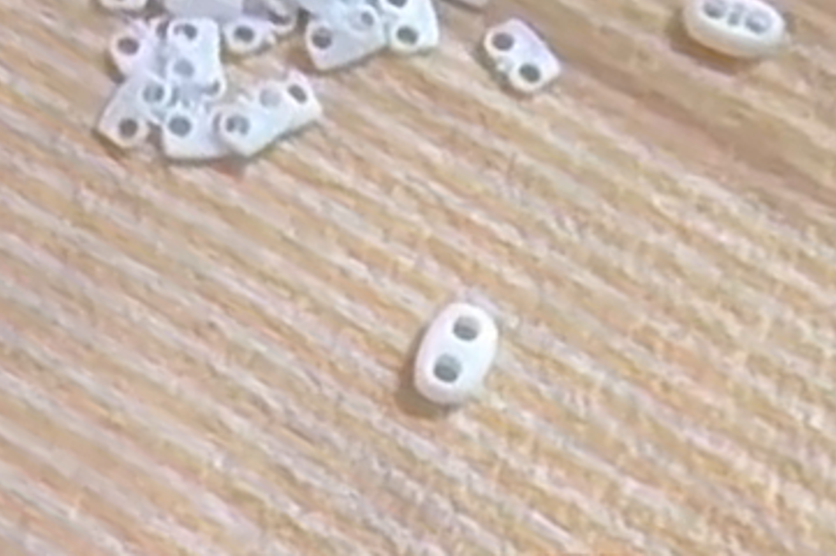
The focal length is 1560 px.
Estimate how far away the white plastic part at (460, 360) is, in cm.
33.5
